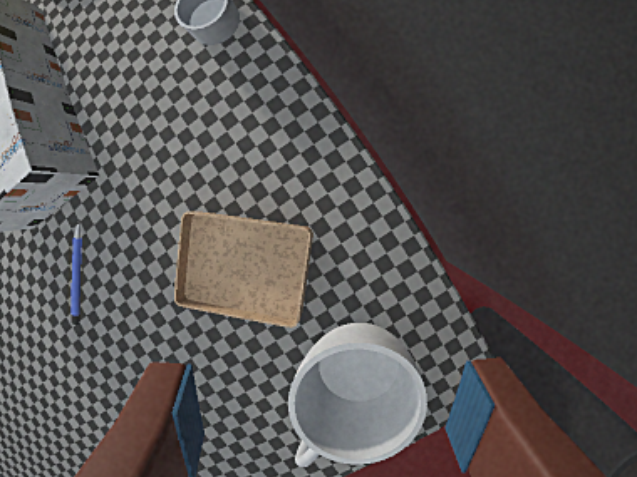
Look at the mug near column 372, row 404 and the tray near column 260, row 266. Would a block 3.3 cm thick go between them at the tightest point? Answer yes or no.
No.
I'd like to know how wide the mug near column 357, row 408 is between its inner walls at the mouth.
8.9 cm.
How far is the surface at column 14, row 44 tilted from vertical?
0°.
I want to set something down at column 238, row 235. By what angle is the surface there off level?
0°.
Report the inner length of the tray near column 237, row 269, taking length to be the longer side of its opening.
10.8 cm.
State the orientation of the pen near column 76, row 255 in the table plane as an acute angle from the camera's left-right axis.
82°.
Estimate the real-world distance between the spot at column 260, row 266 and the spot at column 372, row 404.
15.8 cm.
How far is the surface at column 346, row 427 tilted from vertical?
6°.
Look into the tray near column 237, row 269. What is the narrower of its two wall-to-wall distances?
8.0 cm.
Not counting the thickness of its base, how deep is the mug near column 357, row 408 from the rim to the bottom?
8.2 cm.
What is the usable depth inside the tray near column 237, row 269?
2.0 cm.
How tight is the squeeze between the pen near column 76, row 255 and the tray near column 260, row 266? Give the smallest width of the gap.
12.1 cm.
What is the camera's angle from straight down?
7°.
